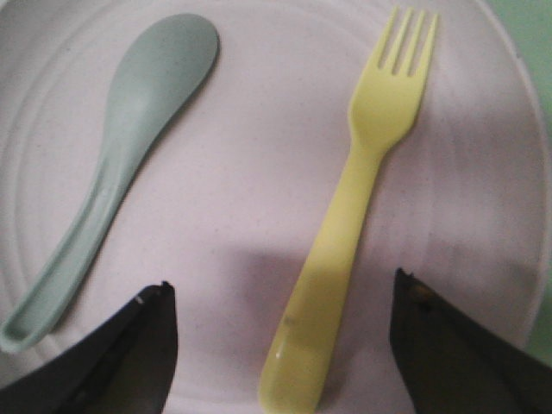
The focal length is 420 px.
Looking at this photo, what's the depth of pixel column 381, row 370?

~15.8 cm

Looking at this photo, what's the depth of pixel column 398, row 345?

~11.2 cm

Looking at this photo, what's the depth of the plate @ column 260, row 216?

~17.1 cm

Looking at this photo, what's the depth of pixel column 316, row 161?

~17.2 cm

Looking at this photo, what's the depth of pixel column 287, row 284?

~16.6 cm

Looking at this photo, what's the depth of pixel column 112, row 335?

~8.6 cm

